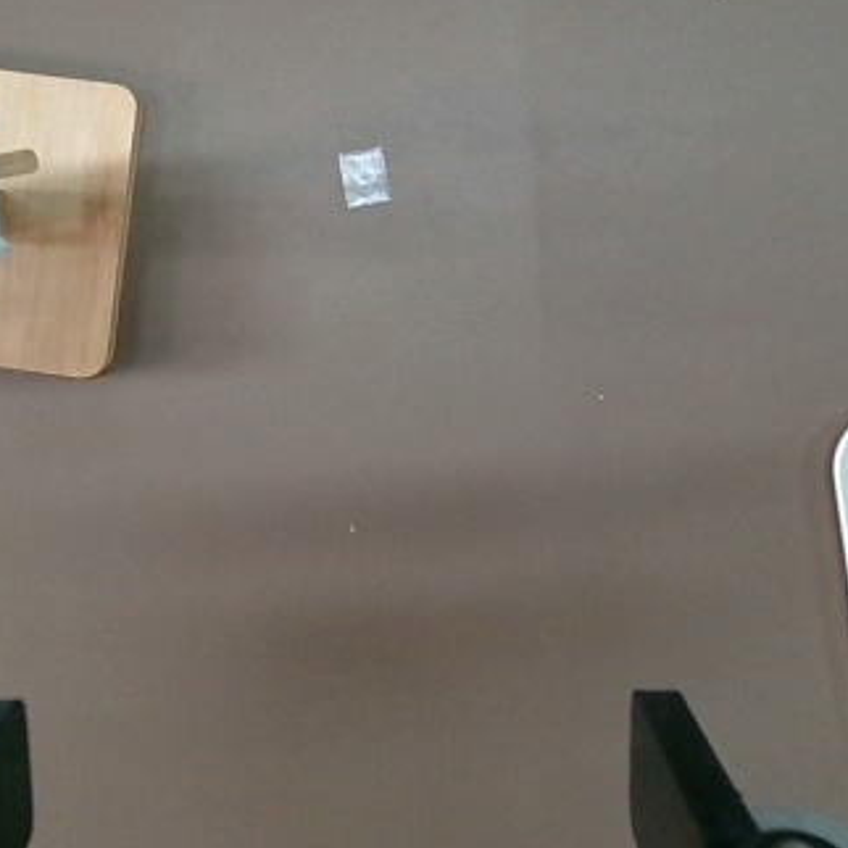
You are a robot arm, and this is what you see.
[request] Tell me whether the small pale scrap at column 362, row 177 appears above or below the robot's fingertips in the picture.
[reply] above
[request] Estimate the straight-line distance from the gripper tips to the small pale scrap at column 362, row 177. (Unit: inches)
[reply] 16.4
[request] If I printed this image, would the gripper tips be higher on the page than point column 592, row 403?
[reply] no
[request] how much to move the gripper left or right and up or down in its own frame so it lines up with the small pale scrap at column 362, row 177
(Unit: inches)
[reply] 0.4 left / 4.4 up
